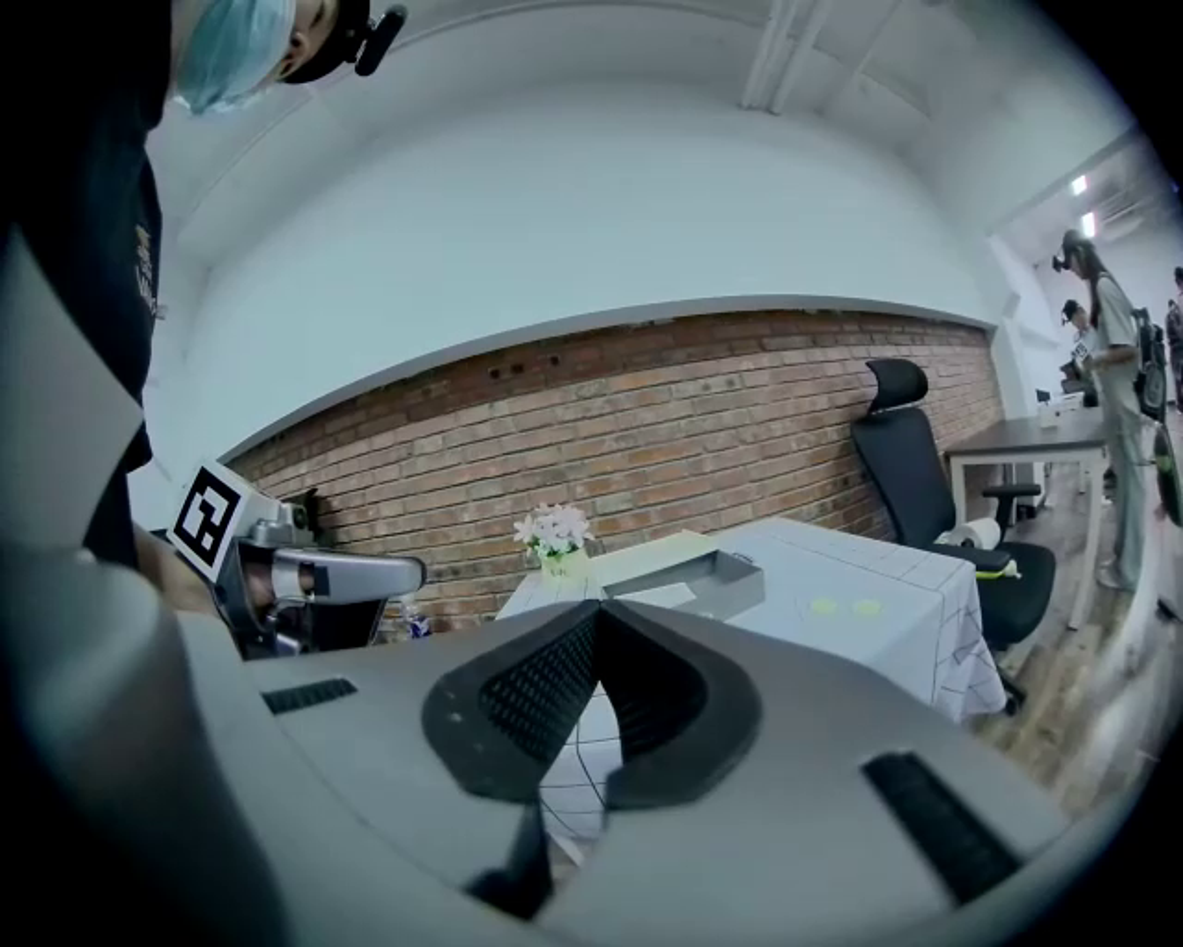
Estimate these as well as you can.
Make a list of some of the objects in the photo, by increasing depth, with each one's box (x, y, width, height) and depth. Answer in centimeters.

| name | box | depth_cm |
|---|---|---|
| gray open box | [603, 551, 162, 70] | 47.3 |
| white flower bouquet | [514, 505, 79, 72] | 63.0 |

